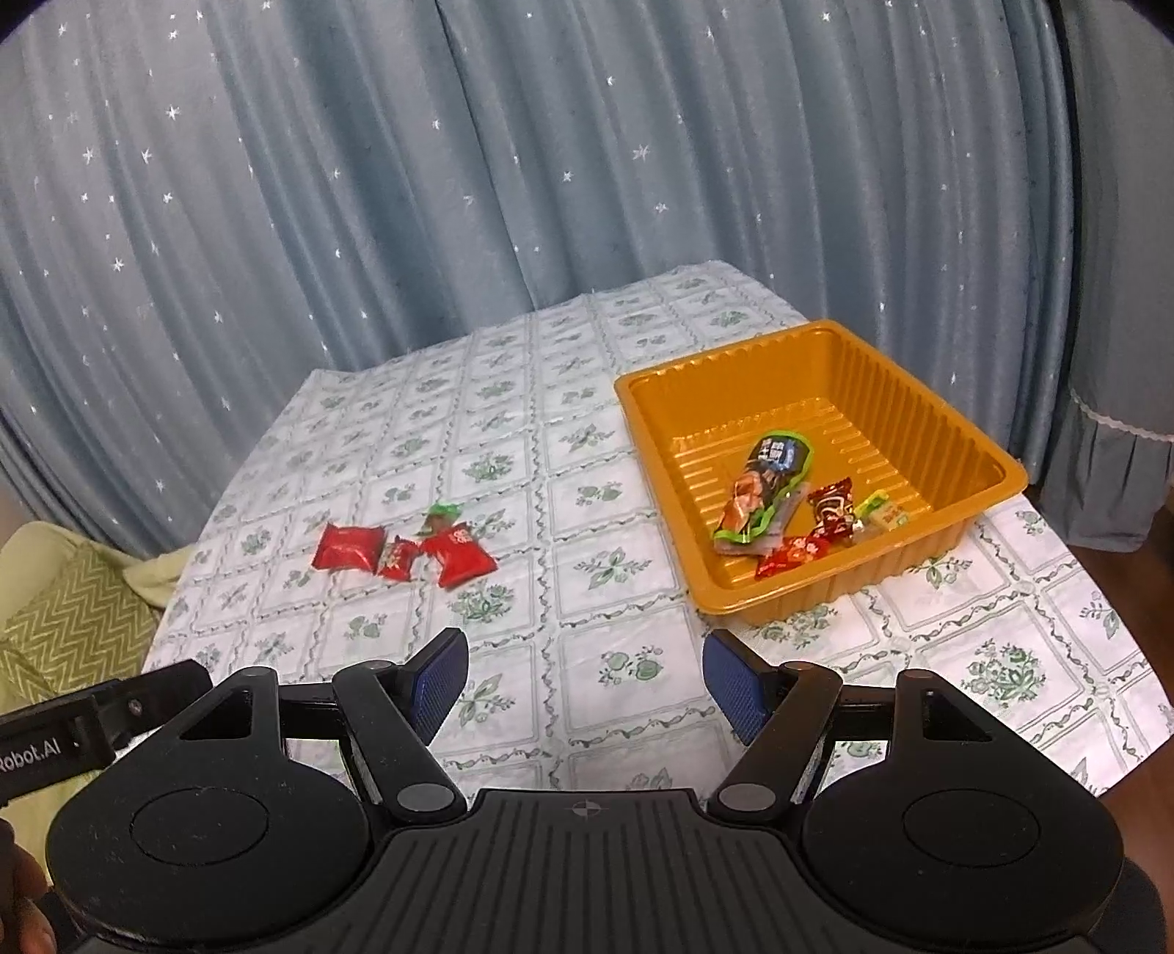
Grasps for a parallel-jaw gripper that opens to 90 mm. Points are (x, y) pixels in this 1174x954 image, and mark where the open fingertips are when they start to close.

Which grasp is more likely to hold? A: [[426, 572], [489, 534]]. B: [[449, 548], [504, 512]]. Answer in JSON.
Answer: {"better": "A", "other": "finger_hits_object"}

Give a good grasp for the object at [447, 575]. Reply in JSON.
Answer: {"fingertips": [[430, 574], [488, 537]]}

